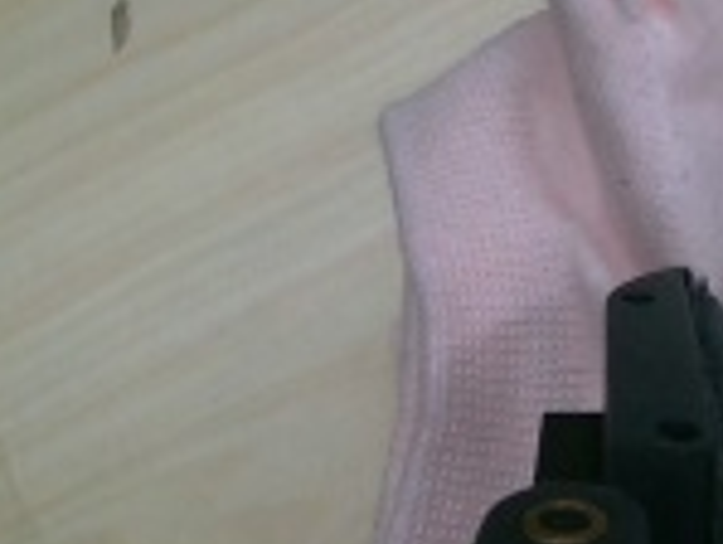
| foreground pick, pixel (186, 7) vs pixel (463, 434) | pixel (463, 434) |
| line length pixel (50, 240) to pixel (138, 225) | 24 mm |
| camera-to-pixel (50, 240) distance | 308 mm |
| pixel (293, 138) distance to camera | 294 mm |
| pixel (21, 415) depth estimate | 299 mm |
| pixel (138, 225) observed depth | 302 mm |
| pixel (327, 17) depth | 299 mm |
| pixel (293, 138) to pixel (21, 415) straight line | 99 mm |
